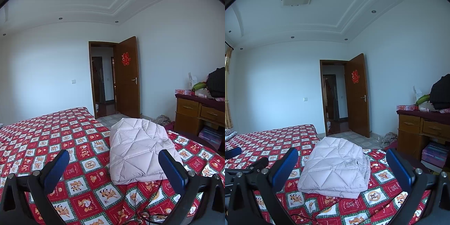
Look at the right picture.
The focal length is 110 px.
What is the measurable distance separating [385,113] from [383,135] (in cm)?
49.8

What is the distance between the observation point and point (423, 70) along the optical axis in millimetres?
1026

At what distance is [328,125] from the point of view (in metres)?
3.160

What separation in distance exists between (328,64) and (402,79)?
2037 mm

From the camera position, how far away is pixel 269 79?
2135 millimetres

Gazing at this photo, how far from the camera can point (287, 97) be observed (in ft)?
7.788

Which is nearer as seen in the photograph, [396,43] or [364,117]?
[396,43]

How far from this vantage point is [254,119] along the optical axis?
80.40 inches

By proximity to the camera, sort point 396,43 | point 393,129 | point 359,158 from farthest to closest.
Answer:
point 393,129 → point 396,43 → point 359,158

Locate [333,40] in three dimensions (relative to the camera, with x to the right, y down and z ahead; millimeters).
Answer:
(-141, -2073, 2545)

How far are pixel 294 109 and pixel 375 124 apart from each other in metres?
1.939

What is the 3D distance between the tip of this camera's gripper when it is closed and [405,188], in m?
0.088

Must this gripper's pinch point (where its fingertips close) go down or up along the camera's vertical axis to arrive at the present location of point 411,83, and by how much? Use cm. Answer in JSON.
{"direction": "up", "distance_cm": 49.4}

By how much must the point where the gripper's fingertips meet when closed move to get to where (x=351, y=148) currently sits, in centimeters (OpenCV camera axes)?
(5.7, 12.1, 34.0)

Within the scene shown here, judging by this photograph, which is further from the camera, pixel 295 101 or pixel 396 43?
pixel 295 101

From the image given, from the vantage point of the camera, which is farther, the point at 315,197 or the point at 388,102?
the point at 388,102

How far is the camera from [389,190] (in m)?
0.277

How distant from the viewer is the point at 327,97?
4280 mm

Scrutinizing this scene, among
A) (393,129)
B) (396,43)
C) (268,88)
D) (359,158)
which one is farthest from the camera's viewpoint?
(268,88)

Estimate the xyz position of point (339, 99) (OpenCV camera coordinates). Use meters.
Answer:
(0.106, -0.552, 4.552)

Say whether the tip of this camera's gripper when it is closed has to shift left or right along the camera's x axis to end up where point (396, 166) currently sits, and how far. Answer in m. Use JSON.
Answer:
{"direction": "right", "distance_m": 0.051}

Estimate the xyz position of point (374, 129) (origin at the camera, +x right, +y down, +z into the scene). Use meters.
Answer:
(0.854, 0.395, 2.320)

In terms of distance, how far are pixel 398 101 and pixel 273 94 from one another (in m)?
2.667

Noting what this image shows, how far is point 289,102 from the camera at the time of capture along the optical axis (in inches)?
94.42

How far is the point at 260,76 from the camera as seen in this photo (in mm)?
2012

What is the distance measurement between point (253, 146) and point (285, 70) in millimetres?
2064

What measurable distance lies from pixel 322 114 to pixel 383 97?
1569mm
